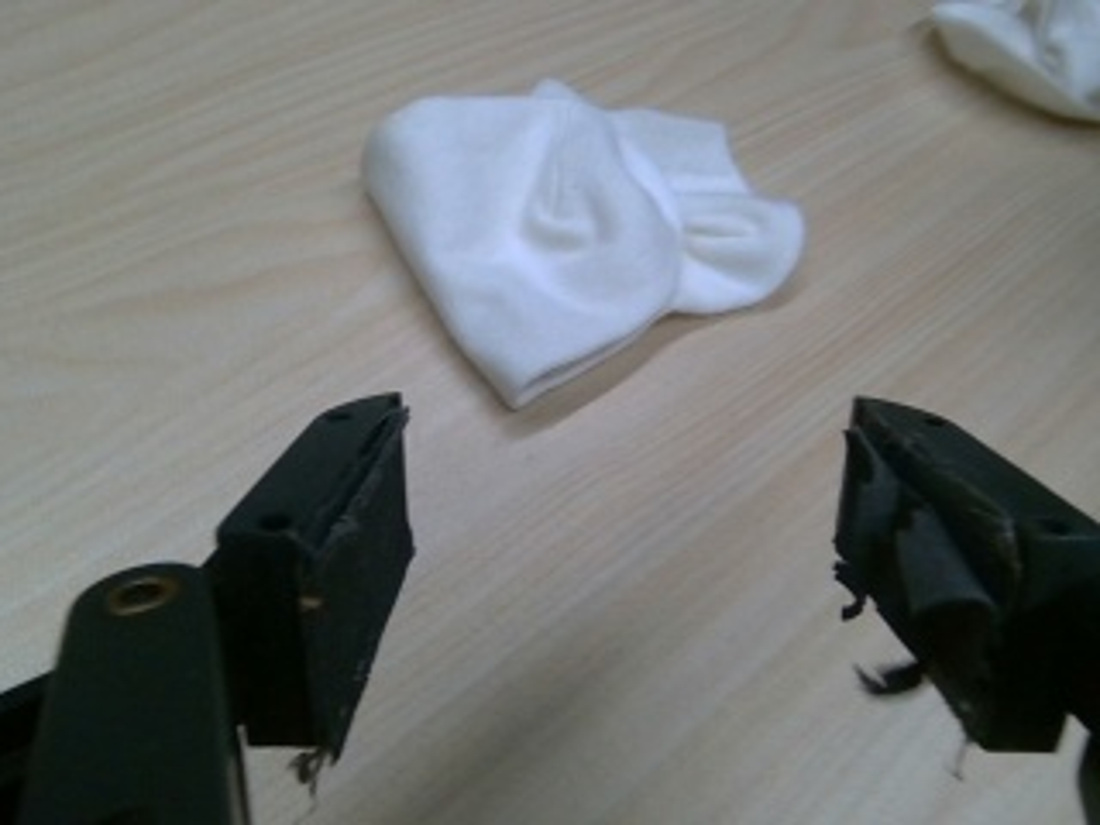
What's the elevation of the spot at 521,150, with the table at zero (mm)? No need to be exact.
16
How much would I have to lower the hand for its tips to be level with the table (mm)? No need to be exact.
44
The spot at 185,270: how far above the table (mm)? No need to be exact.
0
